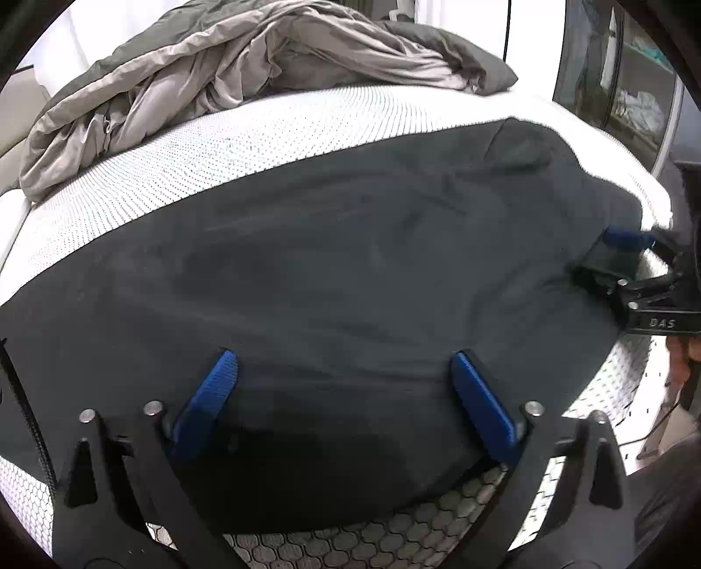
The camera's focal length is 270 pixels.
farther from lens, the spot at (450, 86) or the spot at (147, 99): the spot at (450, 86)
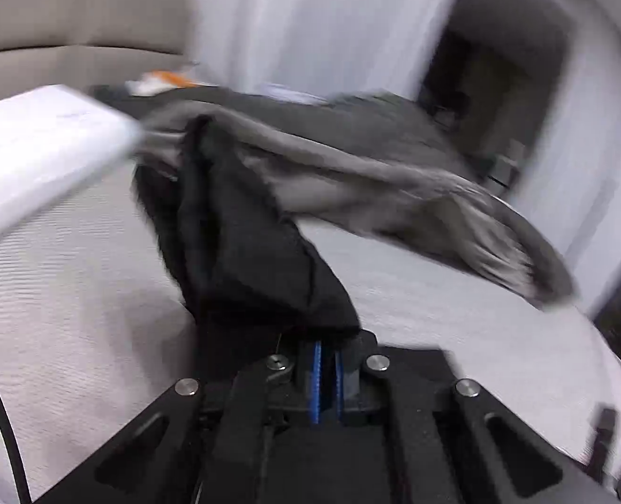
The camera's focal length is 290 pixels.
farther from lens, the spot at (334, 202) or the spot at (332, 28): the spot at (332, 28)
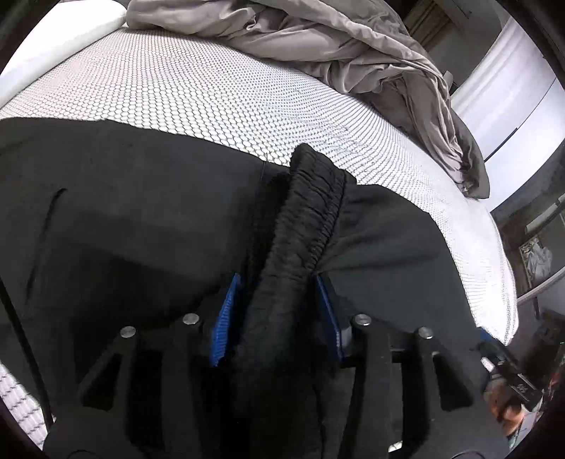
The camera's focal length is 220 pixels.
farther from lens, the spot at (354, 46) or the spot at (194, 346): the spot at (354, 46)
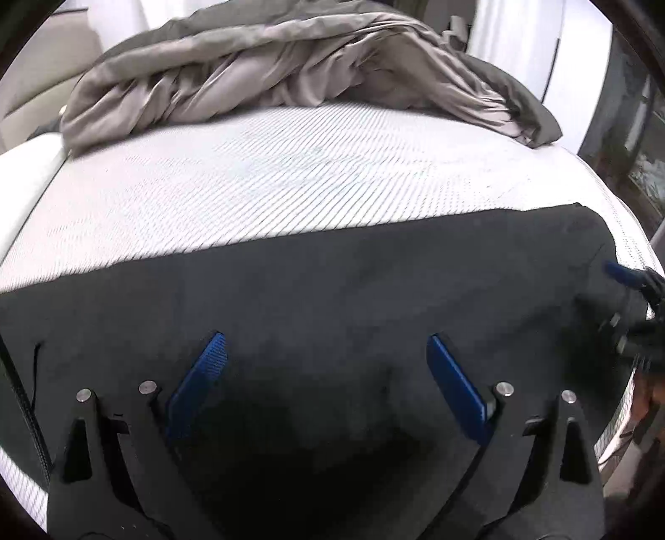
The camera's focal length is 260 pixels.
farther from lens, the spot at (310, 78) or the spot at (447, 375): the spot at (310, 78)
